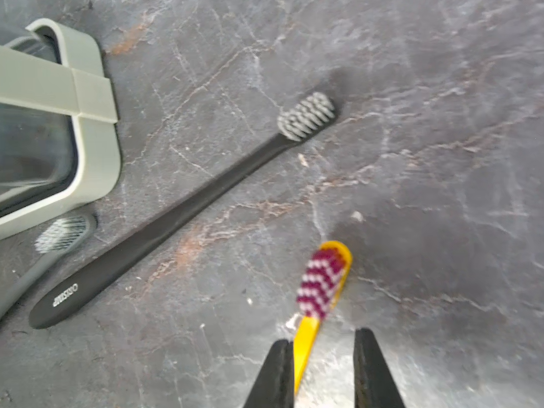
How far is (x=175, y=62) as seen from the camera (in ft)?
0.527

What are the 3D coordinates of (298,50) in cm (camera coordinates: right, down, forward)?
(1.2, -6.0, 13.4)

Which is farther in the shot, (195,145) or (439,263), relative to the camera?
(195,145)

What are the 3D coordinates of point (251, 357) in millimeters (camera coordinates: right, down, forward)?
(-7, 59, 148)

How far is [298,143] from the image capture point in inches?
5.22

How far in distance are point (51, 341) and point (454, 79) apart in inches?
8.89

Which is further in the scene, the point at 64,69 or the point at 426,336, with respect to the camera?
the point at 64,69

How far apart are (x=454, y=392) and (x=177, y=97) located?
0.158 meters

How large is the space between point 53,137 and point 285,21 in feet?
0.367

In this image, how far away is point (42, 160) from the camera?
6.31 inches

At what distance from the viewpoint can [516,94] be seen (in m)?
0.101

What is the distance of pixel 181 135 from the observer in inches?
6.32

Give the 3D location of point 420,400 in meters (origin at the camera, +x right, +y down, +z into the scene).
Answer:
(0.053, 0.065, 0.119)

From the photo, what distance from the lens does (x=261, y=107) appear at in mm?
143

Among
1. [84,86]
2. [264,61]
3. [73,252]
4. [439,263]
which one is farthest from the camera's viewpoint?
[73,252]

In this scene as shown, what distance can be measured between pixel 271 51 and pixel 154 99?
0.208 feet

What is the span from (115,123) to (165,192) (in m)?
0.044

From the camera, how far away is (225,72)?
0.149m

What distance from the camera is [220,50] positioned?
15.0 cm

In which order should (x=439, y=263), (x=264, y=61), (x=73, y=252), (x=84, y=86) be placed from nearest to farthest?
(x=439, y=263) → (x=264, y=61) → (x=84, y=86) → (x=73, y=252)

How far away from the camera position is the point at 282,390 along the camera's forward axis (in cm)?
7.9

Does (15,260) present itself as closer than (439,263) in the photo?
No

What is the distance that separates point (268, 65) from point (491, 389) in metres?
0.140
